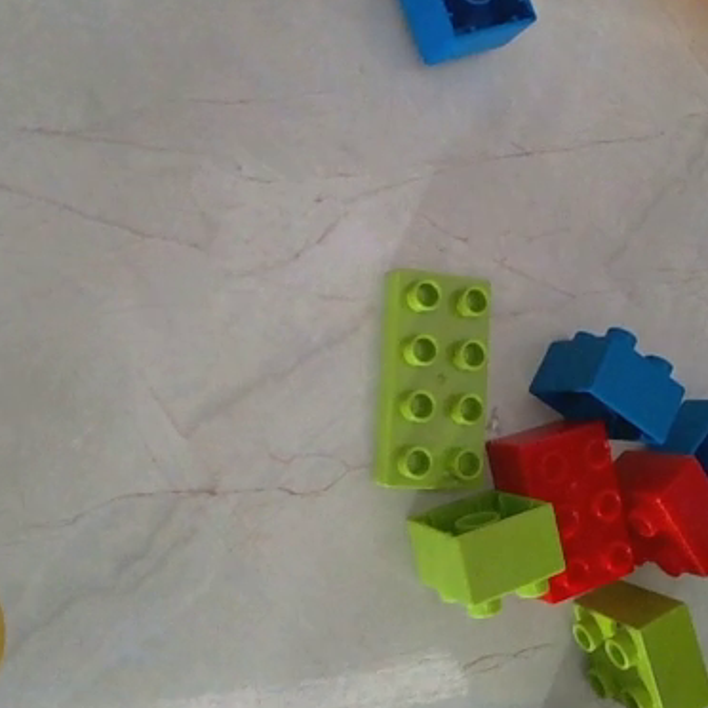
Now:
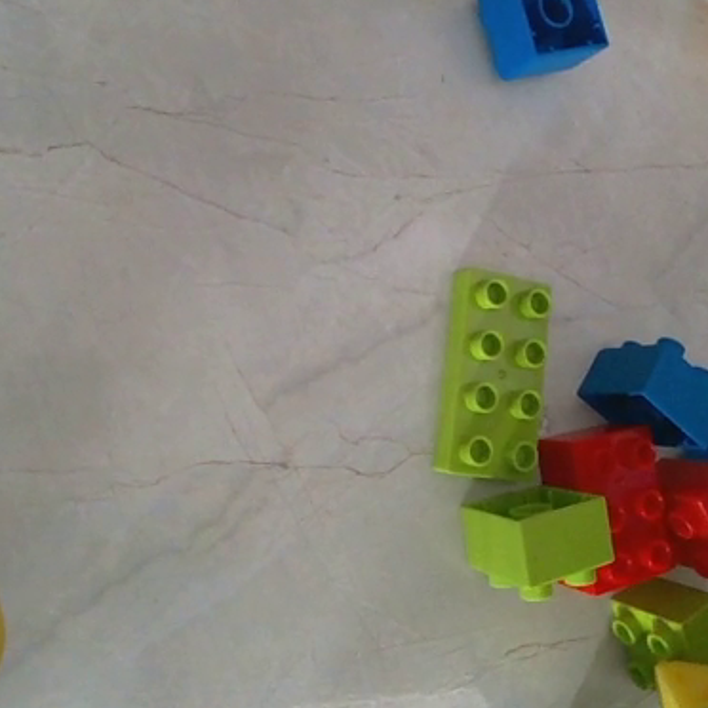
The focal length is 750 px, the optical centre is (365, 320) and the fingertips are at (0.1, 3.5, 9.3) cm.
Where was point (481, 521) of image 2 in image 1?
[425, 536]
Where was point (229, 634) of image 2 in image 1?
[163, 671]
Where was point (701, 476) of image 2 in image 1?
[659, 472]
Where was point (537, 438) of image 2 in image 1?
[484, 442]
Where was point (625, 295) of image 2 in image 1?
[577, 282]
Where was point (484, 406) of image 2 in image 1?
[420, 415]
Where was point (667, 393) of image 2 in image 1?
[616, 387]
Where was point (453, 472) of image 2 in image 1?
[393, 486]
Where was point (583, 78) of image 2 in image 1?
[519, 55]
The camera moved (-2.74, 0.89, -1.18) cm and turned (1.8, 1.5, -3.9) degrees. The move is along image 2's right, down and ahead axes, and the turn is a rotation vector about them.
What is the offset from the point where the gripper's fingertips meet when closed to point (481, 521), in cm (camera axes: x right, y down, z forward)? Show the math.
Match in image 1: (425, 536)
Lens distortion: small
Corrected for the turn = (425, 536) rotated by (-1.8, -1.5, 3.9) degrees = (390, 564)
Disparity in x = 390 - 481 = -91 px
Pixels from centre = 390 - 365 = 25 px
Depth = (focal length × move right - pixels from centre × move ahead) / disparity = (750 × (-2.74) - 25 × (-1.18)) / (-91) = (-2055 - (-29.5)) / (-91) = -2025.5 / (-91) = 22.3 cm
Right of the camera = (x - centre x) × depth / focal length = (481 - 365) × 22.3 / 750 = 3.4 cm
Down from the camera = (y - centre y) × depth / focal length = (521 - 320) × 22.3 / 750 = 6.0 cm
From the fingertips = (right, down, depth) - fingertips = (3.4, 6.0, 22.3) - (0.1, 3.5, 9.3) = (3.3, 2.5, 13.0) cm
Between the fingers? no
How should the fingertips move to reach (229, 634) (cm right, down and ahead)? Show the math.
Match in image 1: (163, 671)
Lens distortion: small
Corrected for the turn = (163, 671) rotated by (-1.8, -1.5, 3.9) degrees = (114, 687)
Disparity in x = 114 - 229 = -115 px
Pixels from centre = 114 - 365 = -251 px
Depth = (focal length × move right - pixels from centre × move ahead) / disparity = (750 × (-2.74) - (-251) × (-1.18)) / (-115) = (-2055 - 296.18) / (-115) = -2351.18 / (-115) = 20.4 cm
Right of the camera = (x - centre x) × depth / focal length = (229 - 365) × 20.4 / 750 = -3.7 cm
Down from the camera = (y - centre y) × depth / focal length = (634 - 320) × 20.4 / 750 = 8.5 cm
From the fingertips = (right, down, depth) - fingertips = (-3.7, 8.5, 20.4) - (0.1, 3.5, 9.3) = (-3.8, 5.0, 11.1) cm
Between the fingers? no
